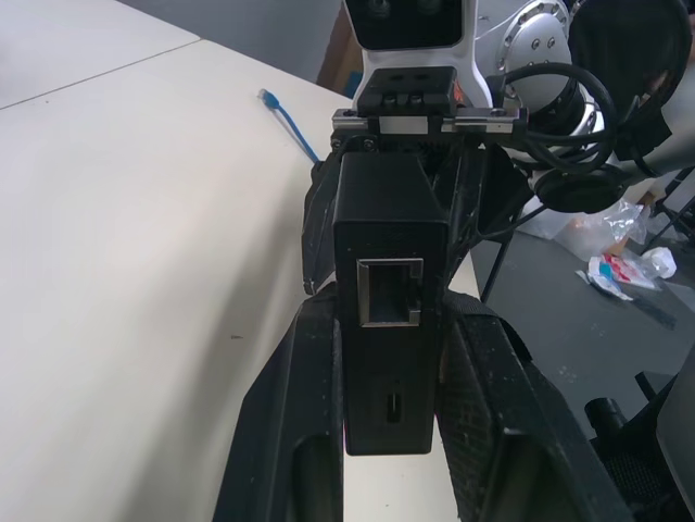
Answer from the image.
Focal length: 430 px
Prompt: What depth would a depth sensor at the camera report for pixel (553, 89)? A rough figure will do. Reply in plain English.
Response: 10 inches.

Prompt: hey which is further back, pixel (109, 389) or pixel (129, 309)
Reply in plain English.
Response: It's pixel (129, 309).

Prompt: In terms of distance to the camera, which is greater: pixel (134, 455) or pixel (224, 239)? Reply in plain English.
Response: Probably pixel (224, 239).

